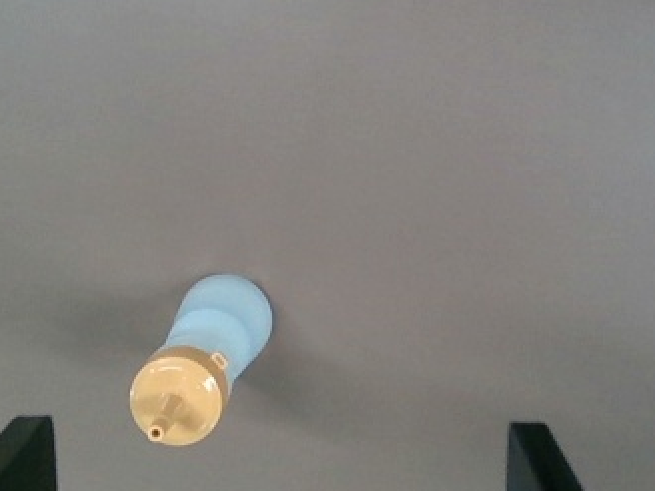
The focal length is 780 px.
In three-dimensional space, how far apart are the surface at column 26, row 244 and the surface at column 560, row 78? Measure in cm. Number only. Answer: 42.2
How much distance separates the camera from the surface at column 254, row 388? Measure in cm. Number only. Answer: 61.6
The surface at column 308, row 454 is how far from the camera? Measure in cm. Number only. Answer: 62.5
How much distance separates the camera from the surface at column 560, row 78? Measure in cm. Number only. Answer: 55.4
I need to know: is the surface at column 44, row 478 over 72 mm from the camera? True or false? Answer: True.
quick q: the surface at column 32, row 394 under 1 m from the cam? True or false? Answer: True.
